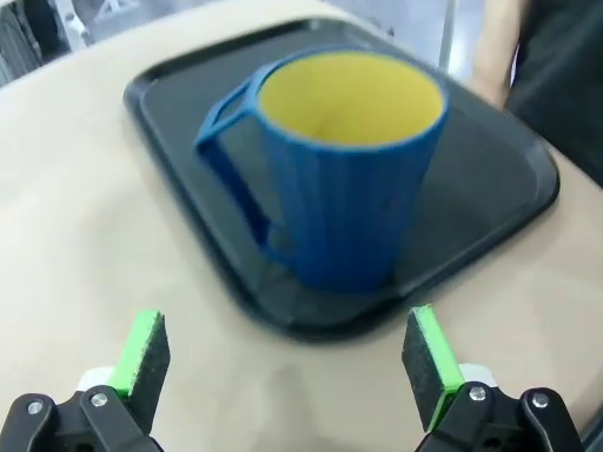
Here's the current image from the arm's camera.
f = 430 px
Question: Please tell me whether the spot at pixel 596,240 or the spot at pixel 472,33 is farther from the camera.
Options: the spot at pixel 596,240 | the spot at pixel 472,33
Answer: the spot at pixel 472,33

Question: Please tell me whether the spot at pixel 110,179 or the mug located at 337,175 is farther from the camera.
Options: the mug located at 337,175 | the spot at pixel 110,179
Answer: the spot at pixel 110,179

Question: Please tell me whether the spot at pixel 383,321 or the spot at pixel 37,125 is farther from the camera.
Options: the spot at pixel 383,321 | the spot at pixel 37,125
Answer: the spot at pixel 37,125

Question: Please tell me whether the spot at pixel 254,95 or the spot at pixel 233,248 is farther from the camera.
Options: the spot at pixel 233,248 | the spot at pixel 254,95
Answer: the spot at pixel 233,248

